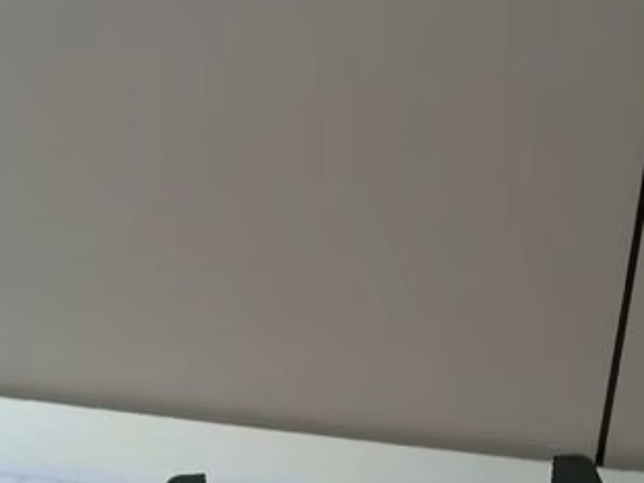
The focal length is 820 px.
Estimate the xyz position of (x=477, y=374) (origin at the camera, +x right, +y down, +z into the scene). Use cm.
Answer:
(8.3, 7.1, 42.7)

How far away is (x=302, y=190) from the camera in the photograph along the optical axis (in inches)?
16.01

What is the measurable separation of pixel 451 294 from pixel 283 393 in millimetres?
118

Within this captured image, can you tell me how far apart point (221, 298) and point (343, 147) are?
11.4cm

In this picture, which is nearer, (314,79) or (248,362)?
(314,79)

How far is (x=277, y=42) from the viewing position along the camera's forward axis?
1.238 feet

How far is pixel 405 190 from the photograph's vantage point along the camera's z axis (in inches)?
15.48

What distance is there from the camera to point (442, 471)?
0.43 metres

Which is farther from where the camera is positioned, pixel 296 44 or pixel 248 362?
pixel 248 362

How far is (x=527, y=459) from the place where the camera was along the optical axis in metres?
0.44

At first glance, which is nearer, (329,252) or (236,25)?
(236,25)

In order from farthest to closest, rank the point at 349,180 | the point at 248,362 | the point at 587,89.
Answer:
the point at 248,362 > the point at 349,180 > the point at 587,89

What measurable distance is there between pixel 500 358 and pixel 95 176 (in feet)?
0.76

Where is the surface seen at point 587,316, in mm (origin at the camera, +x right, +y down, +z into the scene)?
(132, 38, 397)

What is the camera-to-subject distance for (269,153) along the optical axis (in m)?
0.40

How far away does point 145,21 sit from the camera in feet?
1.28

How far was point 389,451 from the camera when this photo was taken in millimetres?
446

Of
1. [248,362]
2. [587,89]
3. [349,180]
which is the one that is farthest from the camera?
[248,362]

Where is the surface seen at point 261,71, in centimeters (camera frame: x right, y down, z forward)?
(-2.8, -7.9, 38.5)

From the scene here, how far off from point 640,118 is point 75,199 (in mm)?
287

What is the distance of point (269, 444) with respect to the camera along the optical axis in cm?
45.6

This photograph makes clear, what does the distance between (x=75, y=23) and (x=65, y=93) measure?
37 mm

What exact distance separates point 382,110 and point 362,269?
0.277ft
